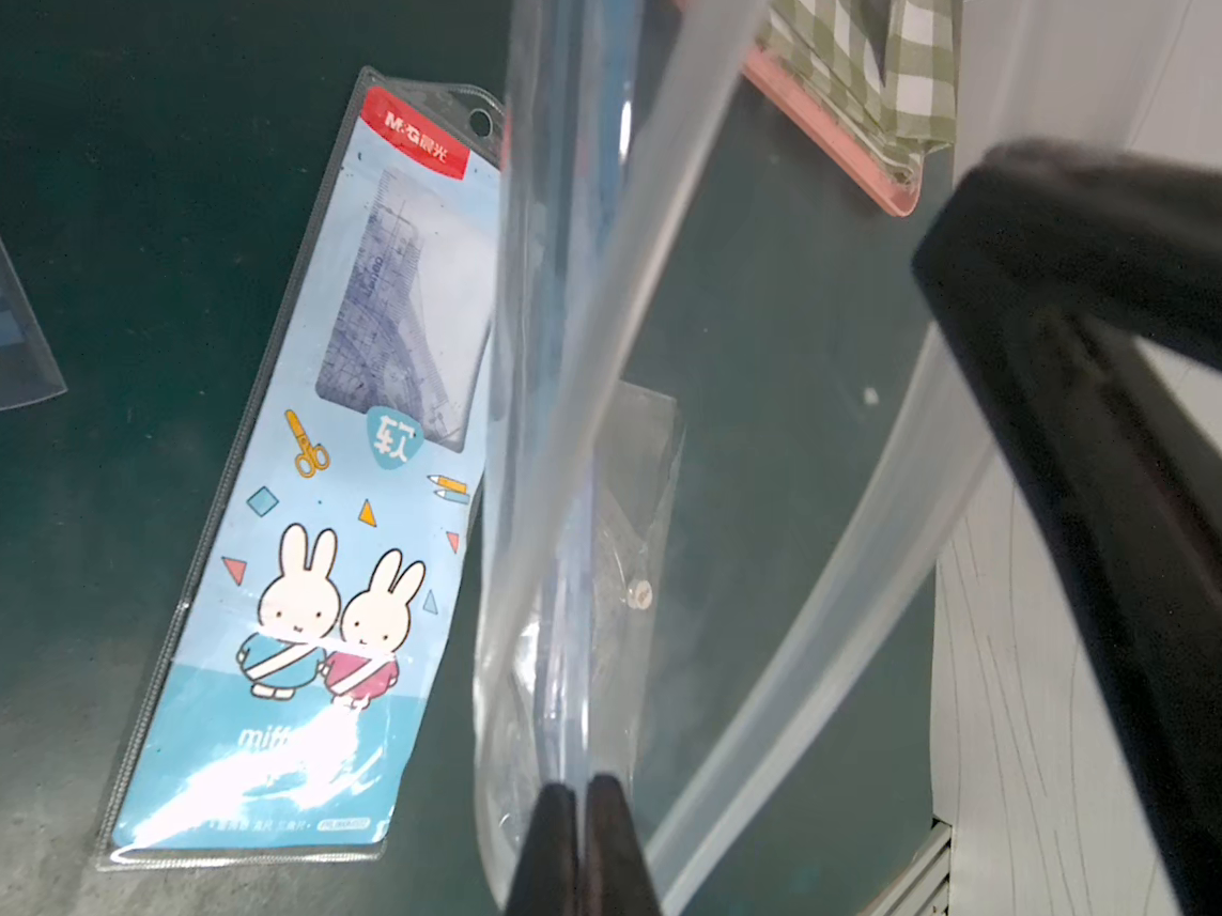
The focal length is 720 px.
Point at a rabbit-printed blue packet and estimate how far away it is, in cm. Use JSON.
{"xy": [309, 627], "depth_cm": 21.1}
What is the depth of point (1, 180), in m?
0.164
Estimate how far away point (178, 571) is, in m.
0.193
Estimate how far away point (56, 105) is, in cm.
17.1
